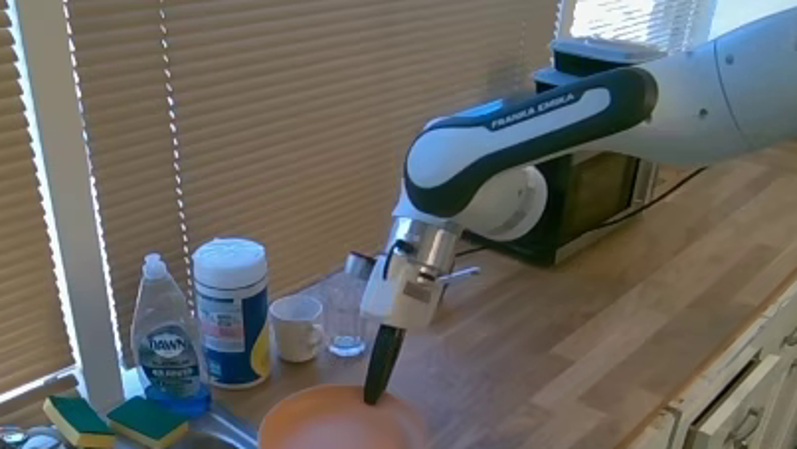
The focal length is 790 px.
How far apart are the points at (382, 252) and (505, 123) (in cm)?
23.6
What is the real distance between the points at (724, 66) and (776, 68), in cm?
4.0
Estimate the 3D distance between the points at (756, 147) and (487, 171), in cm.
23.1
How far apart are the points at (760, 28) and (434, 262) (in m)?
0.389
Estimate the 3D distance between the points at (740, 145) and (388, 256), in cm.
34.8
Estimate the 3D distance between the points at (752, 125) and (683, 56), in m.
0.089
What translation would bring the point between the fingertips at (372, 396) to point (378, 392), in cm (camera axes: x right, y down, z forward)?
0.6, -0.6, -1.2
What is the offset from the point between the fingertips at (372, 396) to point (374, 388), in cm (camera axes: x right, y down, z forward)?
0.1, -1.0, -1.0
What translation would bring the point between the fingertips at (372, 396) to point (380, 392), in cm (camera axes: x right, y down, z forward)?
0.8, -0.6, -1.3
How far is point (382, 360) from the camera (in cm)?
96.2
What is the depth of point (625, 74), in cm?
70.9
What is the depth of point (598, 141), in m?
0.728
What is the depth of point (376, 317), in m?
0.883
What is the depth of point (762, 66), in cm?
65.3
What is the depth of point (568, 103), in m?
0.732
